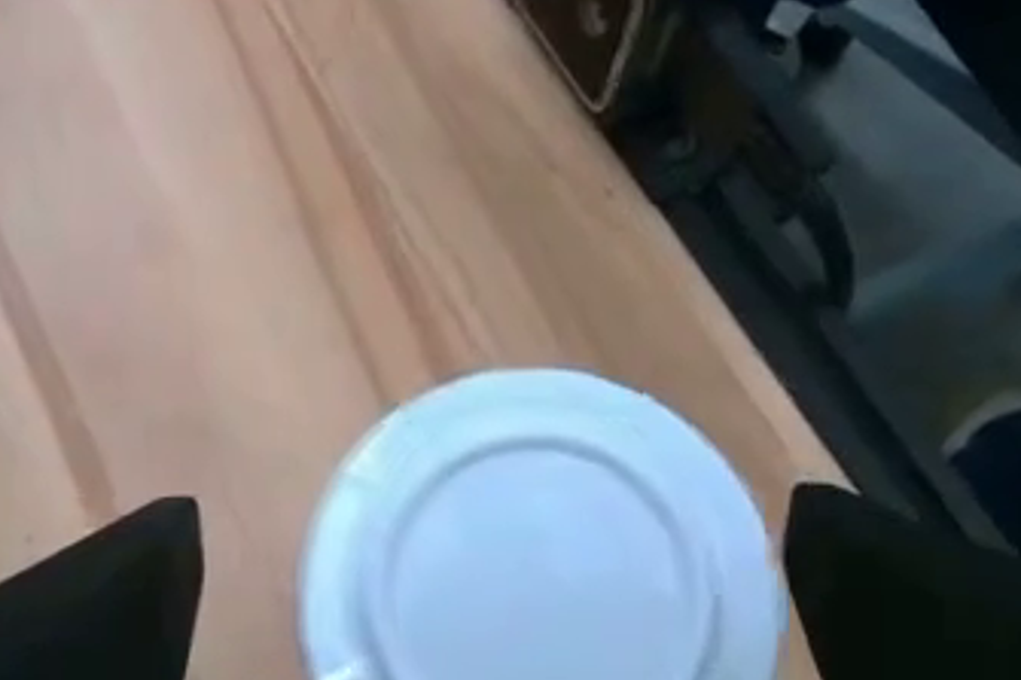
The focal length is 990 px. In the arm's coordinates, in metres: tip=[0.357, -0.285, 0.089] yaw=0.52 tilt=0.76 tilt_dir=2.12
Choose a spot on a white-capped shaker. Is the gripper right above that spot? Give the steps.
White-capped shaker: at (537, 602)
Where the gripper would land: (498, 545)
Gap right in the image ≈ 0.003 m
Gap up in the image ≈ -0.010 m
Image right, in the arm's axes = (cos(yaw), sin(yaw)) = (cos(0.52), sin(0.52)) = (0.868, 0.497)
Image up, in the arm's axes = (-sin(yaw), cos(yaw)) = (-0.497, 0.868)
Move = gap right × image right + gap up × image up = 0.003 × (0.868, 0.497) + (-0.010) × (-0.497, 0.868) = (0.008, -0.007) m
Target = tip + move = (0.357, -0.285) + (0.008, -0.007) = (0.365, -0.292) m
Distance to move = √(0.008² + (-0.007)²) = 0.011 m
Lined up (within 0.02 m)? 0.011 < 0.02, so yes
